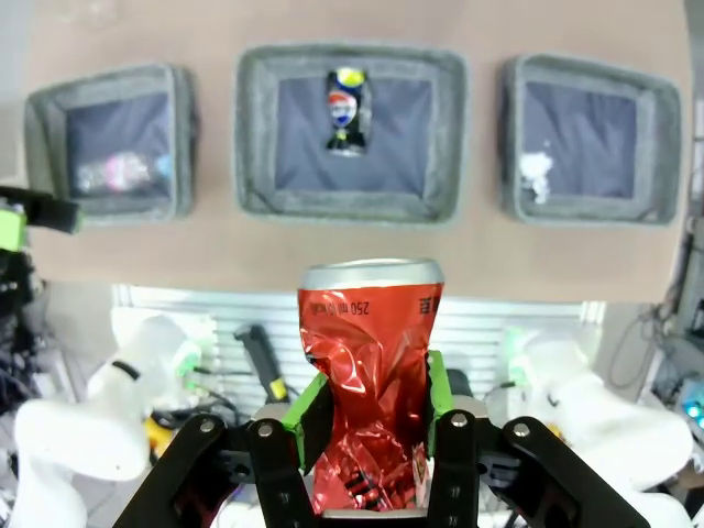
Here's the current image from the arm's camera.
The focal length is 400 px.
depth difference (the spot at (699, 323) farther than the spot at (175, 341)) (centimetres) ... 60.1
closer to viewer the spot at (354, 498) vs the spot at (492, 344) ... spot at (354, 498)
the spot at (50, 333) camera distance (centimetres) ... 172.5
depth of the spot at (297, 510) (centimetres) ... 8.8
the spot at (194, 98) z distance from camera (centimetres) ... 52.1
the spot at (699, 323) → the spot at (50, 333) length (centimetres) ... 325.7
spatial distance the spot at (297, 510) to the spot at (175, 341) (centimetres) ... 75.5
